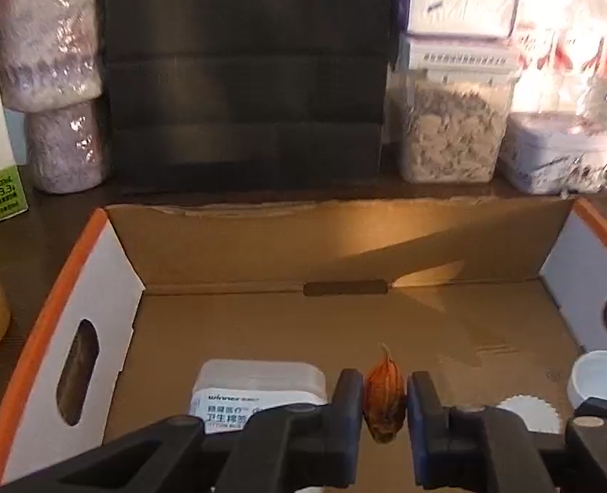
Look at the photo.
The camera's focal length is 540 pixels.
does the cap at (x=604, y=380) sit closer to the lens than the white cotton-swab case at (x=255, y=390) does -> Yes.
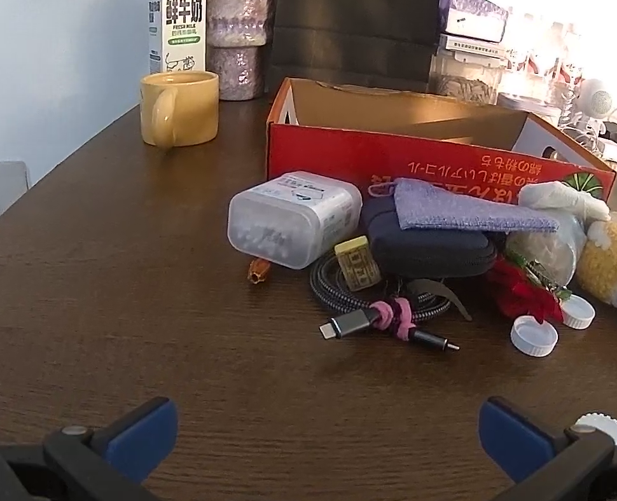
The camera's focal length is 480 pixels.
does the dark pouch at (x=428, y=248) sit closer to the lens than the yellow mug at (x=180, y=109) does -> Yes.
